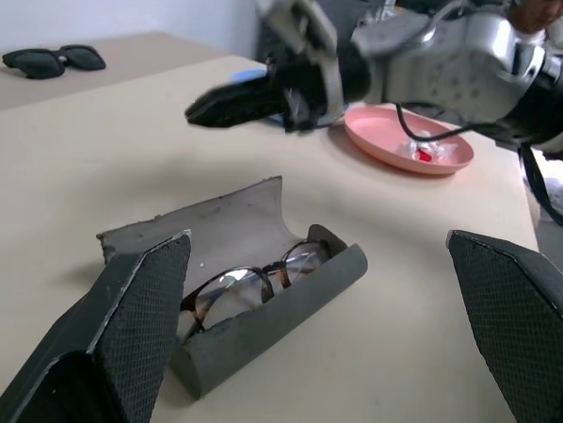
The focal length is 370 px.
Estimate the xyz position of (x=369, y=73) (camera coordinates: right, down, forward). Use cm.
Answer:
(6.9, -10.7, 28.7)

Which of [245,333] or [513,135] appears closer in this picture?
[245,333]

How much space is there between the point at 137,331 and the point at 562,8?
1.245 meters

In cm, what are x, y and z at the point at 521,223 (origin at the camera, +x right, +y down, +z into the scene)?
(27.4, 1.4, 41.6)

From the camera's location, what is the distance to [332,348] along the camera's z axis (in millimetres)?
231

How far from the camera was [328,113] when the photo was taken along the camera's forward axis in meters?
0.297

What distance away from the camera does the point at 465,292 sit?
0.093 meters

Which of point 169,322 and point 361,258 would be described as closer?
point 169,322

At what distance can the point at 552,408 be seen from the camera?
0.062 m

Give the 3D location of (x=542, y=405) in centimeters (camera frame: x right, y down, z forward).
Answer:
(4.6, 3.4, 6.4)

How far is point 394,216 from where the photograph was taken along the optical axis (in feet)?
1.228

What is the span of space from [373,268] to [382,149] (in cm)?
21.3

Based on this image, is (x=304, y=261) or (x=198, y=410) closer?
(x=198, y=410)

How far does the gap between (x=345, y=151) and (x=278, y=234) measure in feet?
0.733

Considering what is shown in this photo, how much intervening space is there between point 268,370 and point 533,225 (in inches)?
14.69

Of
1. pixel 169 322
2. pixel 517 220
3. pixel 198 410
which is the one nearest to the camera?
pixel 169 322

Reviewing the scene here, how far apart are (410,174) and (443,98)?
19.4cm

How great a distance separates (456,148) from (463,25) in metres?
0.318

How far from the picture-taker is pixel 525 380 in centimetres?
6.9

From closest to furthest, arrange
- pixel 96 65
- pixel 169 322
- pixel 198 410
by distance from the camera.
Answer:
pixel 169 322 → pixel 198 410 → pixel 96 65

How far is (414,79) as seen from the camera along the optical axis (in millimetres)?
282

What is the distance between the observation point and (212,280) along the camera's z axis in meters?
0.254

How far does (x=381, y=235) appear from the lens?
0.339m
